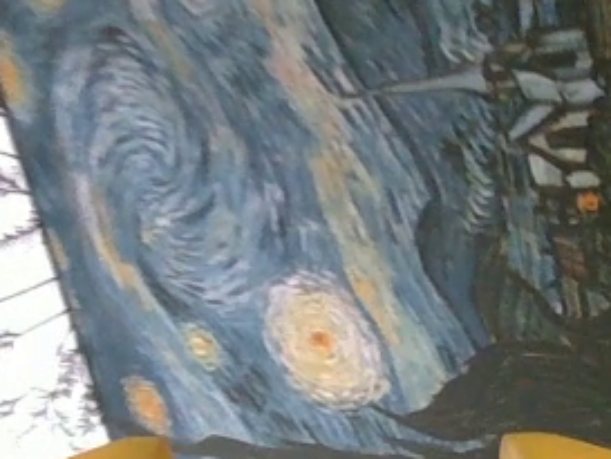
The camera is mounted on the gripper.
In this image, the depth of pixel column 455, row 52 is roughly 10.1 centimeters.
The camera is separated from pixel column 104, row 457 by 8.7 centimeters.
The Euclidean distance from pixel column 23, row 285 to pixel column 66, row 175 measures 2.7 centimeters.
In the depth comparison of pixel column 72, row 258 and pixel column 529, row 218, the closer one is pixel column 529, row 218.
